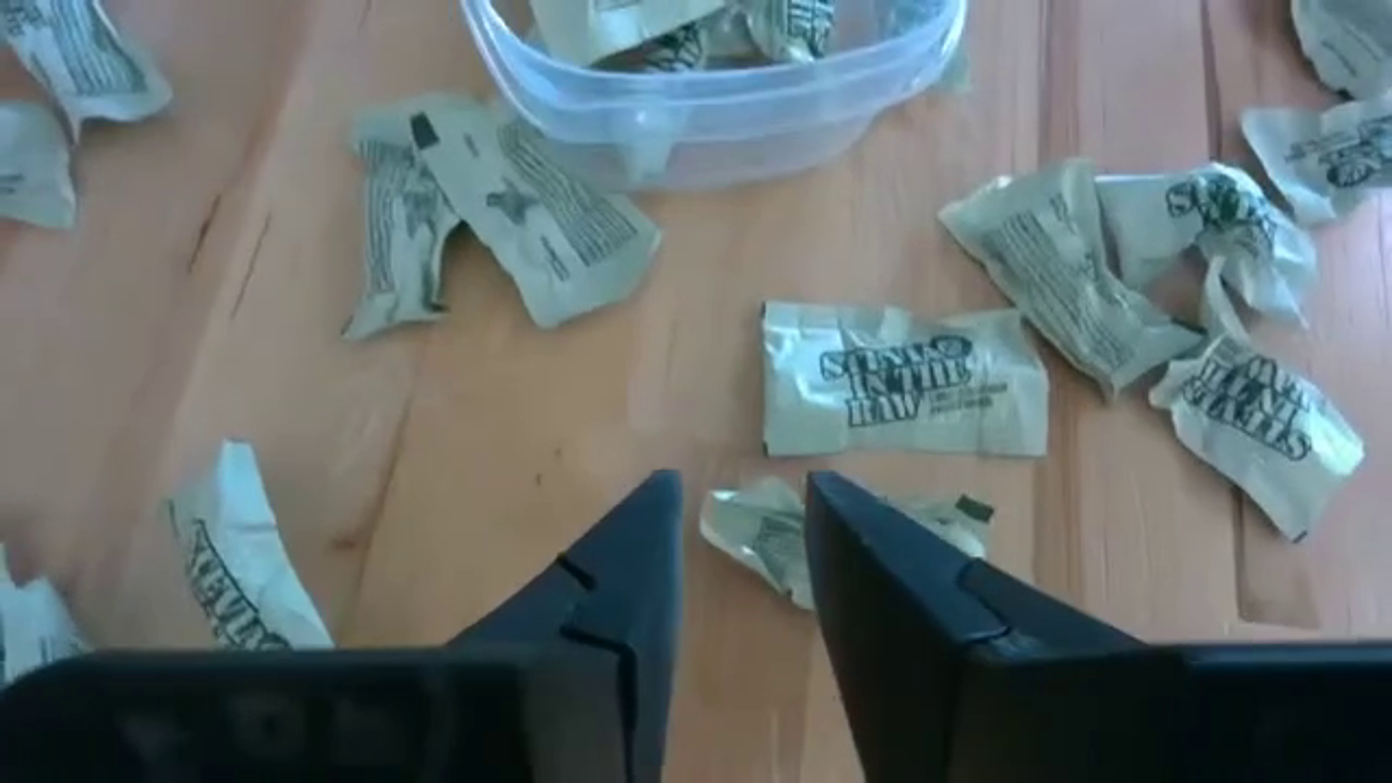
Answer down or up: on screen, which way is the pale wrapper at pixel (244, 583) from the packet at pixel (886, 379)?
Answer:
Down.
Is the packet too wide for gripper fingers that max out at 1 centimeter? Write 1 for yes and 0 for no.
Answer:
1
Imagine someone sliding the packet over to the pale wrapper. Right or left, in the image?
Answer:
Left.
